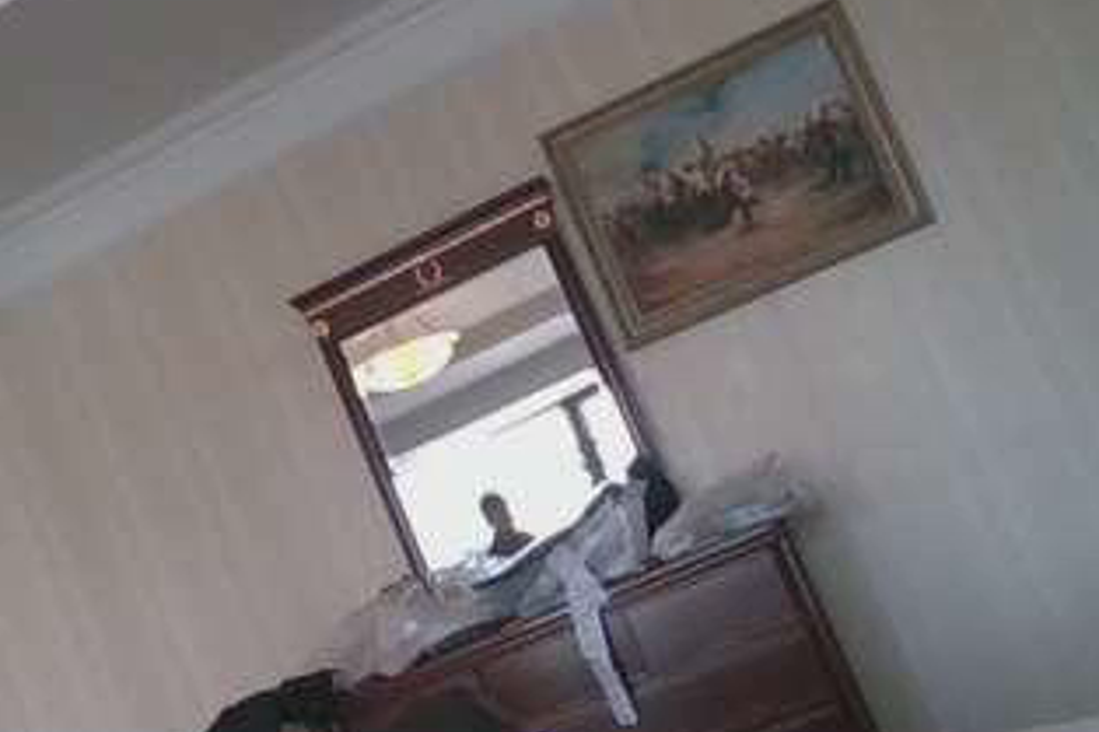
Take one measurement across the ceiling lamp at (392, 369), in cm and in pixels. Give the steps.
Physical span ≈ 26.0 cm
Endpoints: (359, 381), (452, 349)
Apparent span = √((452 - 359)² + (381 - 349)²) = 98 px
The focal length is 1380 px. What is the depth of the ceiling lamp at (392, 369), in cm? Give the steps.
Distance = focal length × physical span / apparent span = 1380 × 26.0 / 98 = 366.1 cm
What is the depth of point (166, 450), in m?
3.83
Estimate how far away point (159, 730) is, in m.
3.83
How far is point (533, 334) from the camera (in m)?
3.52
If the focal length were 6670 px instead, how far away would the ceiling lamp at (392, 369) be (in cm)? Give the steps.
Distance = focal length × physical span / apparent span = 6670 × 26.0 / 98 = 1769.6 cm
